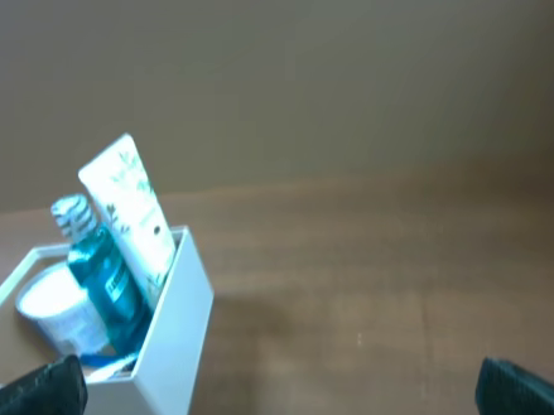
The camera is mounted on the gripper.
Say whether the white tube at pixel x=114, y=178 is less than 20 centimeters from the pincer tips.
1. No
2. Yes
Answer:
1
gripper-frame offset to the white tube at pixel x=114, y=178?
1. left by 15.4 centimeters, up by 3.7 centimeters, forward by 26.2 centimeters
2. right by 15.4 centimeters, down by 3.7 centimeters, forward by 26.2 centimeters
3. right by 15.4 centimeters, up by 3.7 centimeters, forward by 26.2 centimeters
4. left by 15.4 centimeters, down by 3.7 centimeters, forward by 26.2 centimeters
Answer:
4
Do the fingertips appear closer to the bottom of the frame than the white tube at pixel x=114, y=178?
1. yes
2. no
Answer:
1
